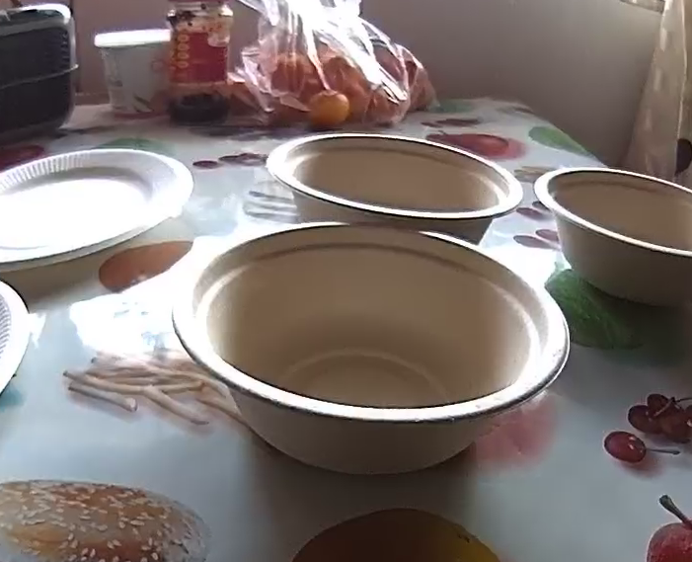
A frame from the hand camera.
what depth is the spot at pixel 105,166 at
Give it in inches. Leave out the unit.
16.2
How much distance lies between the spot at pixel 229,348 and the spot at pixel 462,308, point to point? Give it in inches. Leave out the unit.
3.6
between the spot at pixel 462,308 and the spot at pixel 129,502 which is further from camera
spot at pixel 462,308
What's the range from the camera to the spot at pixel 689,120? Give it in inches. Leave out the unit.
23.2
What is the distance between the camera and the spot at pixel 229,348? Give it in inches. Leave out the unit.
8.4
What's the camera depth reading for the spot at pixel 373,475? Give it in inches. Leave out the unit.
7.5
